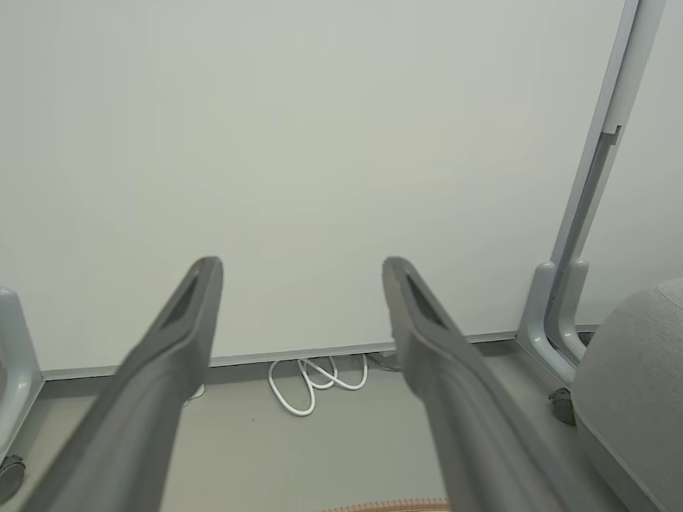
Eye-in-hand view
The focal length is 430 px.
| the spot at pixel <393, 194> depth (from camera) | 69.7 centimetres. |
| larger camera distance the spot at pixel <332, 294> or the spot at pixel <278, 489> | The spot at pixel <332, 294>. |
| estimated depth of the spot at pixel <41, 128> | 52.6 centimetres. |
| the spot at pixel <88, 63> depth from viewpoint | 50.8 centimetres. |
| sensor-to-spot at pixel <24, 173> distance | 54.5 centimetres. |
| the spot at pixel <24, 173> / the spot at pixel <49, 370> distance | 34.5 centimetres. |
